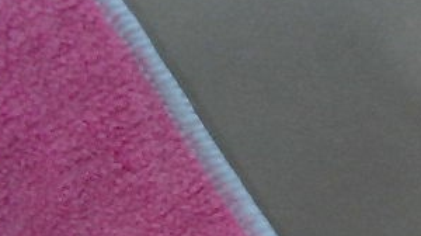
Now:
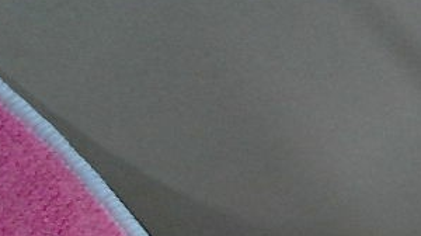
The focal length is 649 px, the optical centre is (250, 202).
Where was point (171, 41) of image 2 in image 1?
[285, 13]
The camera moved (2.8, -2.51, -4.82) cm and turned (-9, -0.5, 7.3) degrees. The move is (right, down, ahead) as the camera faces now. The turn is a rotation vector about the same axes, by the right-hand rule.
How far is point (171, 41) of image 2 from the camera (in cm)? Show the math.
Same point in image 1: (285, 13)
Lens distortion: small
Without the rotation = (285, 13) rotated by (9, 0.5, -7.3) degrees = (260, -107)
Shift in y = -107 - 41 = -148 px
Pixels from centre = -107 - 202 = -309 px
Depth = (focal length * move down - pixels from centre * move ahead) / shift = (649 * (-2.51) - (-309) * (-4.82)) / (-148) = (-1628.99 - 1489.38) / (-148) = -3118.37 / (-148) = 21.1 cm
